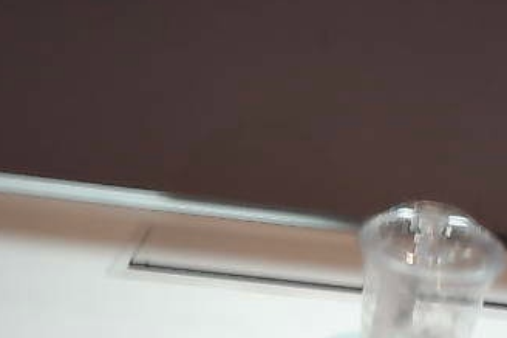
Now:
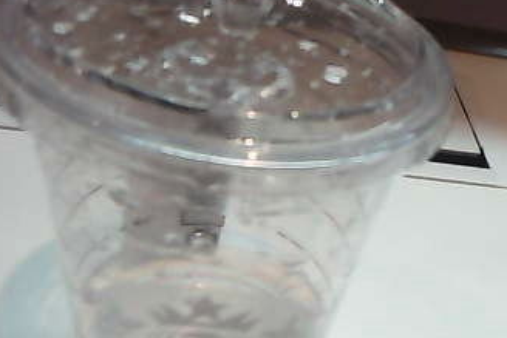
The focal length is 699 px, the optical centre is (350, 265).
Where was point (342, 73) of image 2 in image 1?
[468, 254]
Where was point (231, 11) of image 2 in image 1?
[429, 236]
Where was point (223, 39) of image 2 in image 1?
[429, 245]
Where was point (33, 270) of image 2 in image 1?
out of view
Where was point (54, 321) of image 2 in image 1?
out of view
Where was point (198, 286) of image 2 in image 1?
[423, 324]
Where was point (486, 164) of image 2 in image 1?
out of view
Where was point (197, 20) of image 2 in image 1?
[419, 239]
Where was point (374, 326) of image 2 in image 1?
out of view
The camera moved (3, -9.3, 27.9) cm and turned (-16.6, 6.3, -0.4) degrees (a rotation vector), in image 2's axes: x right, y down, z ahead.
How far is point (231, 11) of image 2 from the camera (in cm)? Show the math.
Same point in image 1: (429, 236)
Lens distortion: small
Without the rotation = (429, 236) rotated by (16.6, -6.3, 0.4) degrees = (354, 26)
Shift in x = 354 - 231 = 123 px
Pixels from centre = 354 - 350 = 4 px
Depth = (focal length * move right - pixels from centre * move ahead) / shift = (699 * 3 - 4 * 27.9) / 123 = (2097 - 111.6) / 123 = 1985.4 / 123 = 16.1 cm
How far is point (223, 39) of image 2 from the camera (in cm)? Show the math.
Same point in image 1: (429, 245)
Lens distortion: small
Without the rotation = (429, 245) rotated by (16.6, -6.3, 0.4) degrees = (354, 36)
Shift in x = 354 - 223 = 131 px
Pixels from centre = 354 - 350 = 4 px
Depth = (focal length * move right - pixels from centre * move ahead) / shift = (699 * 3 - 4 * 27.9) / 131 = (2097 - 111.6) / 131 = 1985.4 / 131 = 15.2 cm
